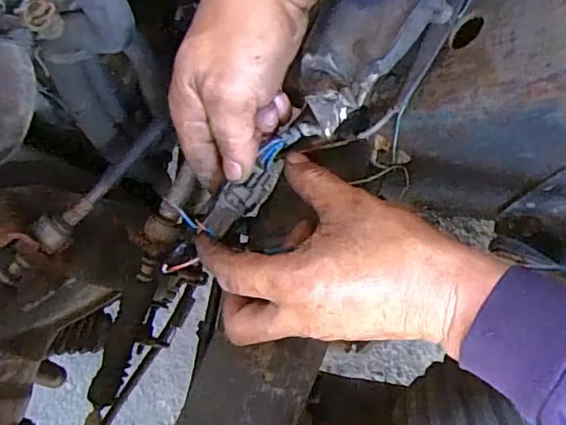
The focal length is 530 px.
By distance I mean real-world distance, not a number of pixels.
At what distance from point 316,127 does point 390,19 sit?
0.258ft

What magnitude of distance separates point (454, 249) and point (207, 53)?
16.7 centimetres

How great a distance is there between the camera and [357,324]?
0.941ft

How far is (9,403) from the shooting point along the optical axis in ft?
1.999

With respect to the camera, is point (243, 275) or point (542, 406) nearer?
point (542, 406)

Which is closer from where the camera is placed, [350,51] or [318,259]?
[318,259]

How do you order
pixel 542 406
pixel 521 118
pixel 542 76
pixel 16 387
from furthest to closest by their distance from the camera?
pixel 16 387
pixel 521 118
pixel 542 76
pixel 542 406

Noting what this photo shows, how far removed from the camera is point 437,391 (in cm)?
36.0

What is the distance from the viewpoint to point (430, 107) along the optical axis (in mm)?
332

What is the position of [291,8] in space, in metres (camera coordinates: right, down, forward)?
(0.005, -0.114, 0.295)

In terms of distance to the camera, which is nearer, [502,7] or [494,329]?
[494,329]

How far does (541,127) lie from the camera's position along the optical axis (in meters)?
0.308

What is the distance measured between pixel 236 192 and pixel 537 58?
0.182 m

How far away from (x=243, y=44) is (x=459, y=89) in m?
0.134

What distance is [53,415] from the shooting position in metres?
0.939

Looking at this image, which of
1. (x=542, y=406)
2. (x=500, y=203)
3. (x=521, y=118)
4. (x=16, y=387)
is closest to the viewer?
(x=542, y=406)

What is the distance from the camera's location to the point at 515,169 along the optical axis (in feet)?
1.209

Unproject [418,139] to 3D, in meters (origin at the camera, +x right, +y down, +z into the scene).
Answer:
(0.095, -0.051, 0.369)

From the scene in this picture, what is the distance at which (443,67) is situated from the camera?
332mm

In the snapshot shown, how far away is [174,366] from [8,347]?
44.9 cm

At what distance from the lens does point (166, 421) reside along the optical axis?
948 mm

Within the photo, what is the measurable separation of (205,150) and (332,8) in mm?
114

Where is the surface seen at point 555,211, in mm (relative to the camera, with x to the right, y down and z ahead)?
(205, -1, 397)
